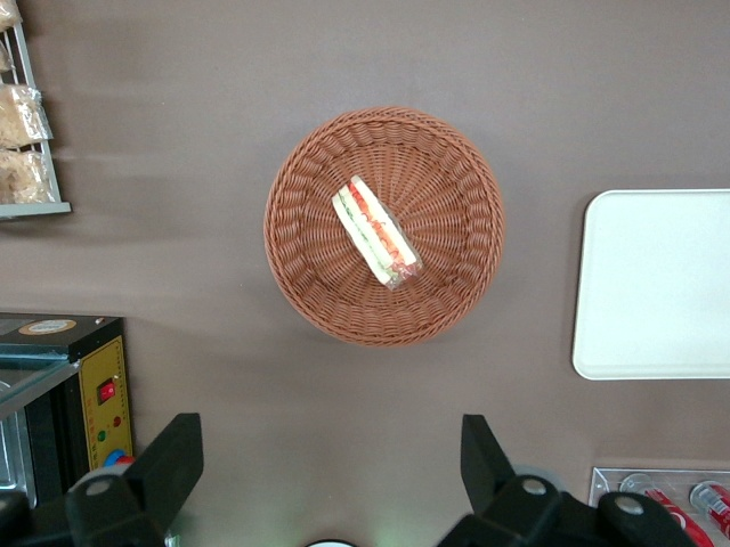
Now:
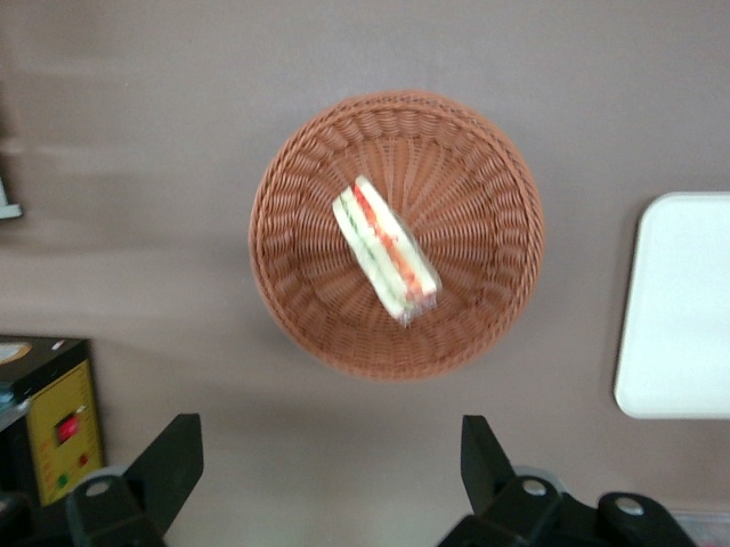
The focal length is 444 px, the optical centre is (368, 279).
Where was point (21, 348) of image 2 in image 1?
[68, 322]
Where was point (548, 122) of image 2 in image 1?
[507, 132]
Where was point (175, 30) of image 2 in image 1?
[204, 59]
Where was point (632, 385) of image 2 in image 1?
[587, 352]
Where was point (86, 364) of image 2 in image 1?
[120, 339]
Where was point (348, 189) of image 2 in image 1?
[345, 186]
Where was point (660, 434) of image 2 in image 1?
[613, 396]
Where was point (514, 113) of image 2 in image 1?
[480, 124]
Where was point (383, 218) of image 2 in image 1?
[374, 207]
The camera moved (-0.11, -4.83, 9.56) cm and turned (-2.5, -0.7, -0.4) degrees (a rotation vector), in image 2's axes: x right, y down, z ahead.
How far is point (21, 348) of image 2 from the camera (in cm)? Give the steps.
In image 1: (68, 322)
Lens distortion: small
Without the rotation = (68, 322) rotated by (2.5, 0.7, 0.4) degrees = (77, 300)
Shift in x = 77 - 21 = 56 px
Pixels from centre = 77 - 368 = -291 px
Depth = (focal length * move right - pixels from centre * move ahead) / shift = (444 * (-0.11) - (-291) * 9.56) / 56 = (-48.84 - (-2781.96)) / 56 = 2733.12 / 56 = 48.8 cm
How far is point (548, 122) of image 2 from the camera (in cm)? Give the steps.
In image 1: (507, 132)
Lens distortion: small
Without the rotation = (507, 132) rotated by (2.5, 0.7, 0.4) degrees = (516, 111)
Shift in x = 516 - 548 = -32 px
Pixels from centre = 516 - 368 = 148 px
Depth = (focal length * move right - pixels from centre * move ahead) / shift = (444 * (-0.11) - 148 * 9.56) / (-32) = (-48.84 - 1414.88) / (-32) = -1463.72 / (-32) = 45.7 cm
